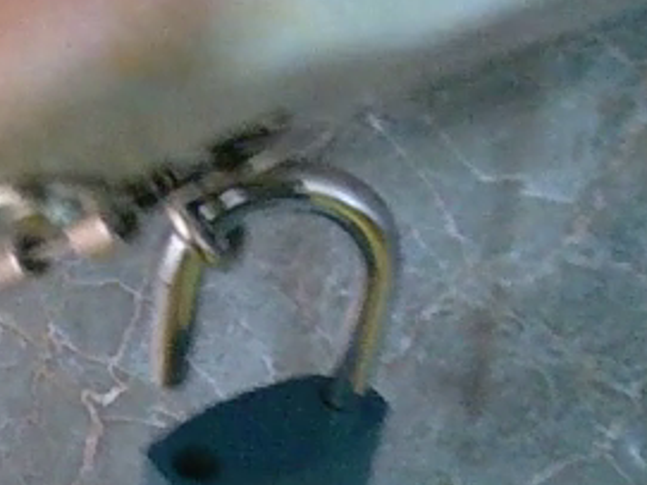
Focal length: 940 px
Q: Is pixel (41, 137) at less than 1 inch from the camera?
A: Nope
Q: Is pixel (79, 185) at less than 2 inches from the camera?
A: Nope
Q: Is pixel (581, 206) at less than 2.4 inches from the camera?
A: Nope
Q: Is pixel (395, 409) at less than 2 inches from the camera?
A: Nope
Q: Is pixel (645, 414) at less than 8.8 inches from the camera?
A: Yep
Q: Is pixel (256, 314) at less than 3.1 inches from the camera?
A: Nope
